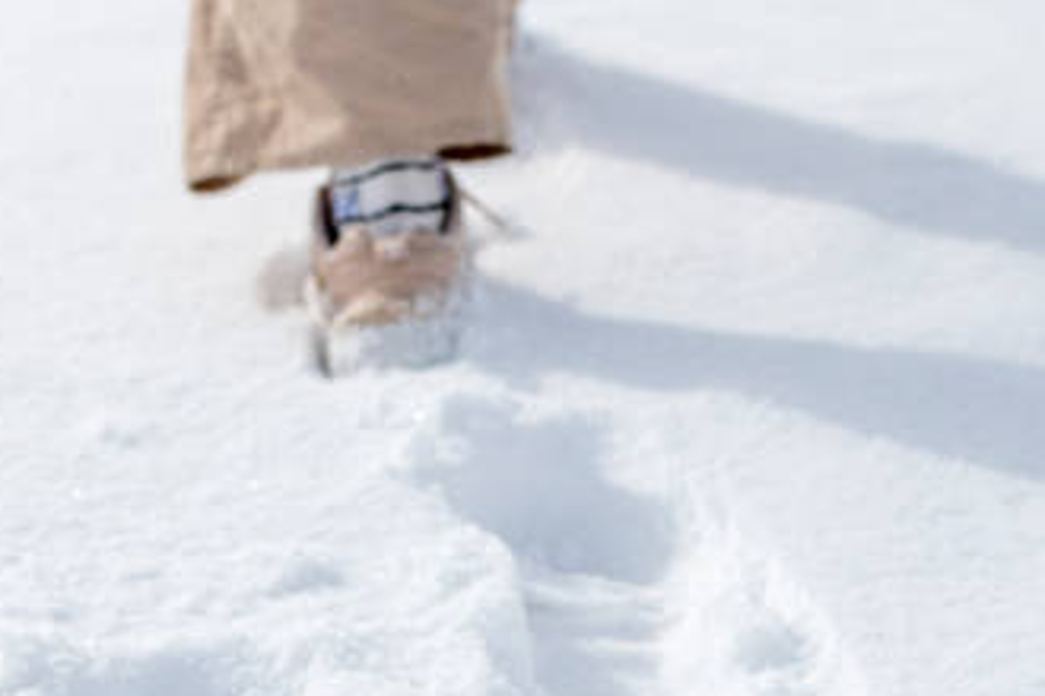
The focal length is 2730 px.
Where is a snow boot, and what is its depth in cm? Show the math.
Position in the image: (389, 265)
Edge pixels: (376, 363), (401, 160)
Size in pixels = √((401 - 376)² + (363 - 160)²) = 205 px
Physical size ≈ 12.0 cm
Depth = focal length · physical size / size in pixels = 2730 · 12.0 / 205 = 159.8 cm
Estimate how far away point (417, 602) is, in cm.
135.4
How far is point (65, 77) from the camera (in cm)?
201.3
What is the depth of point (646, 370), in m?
1.57
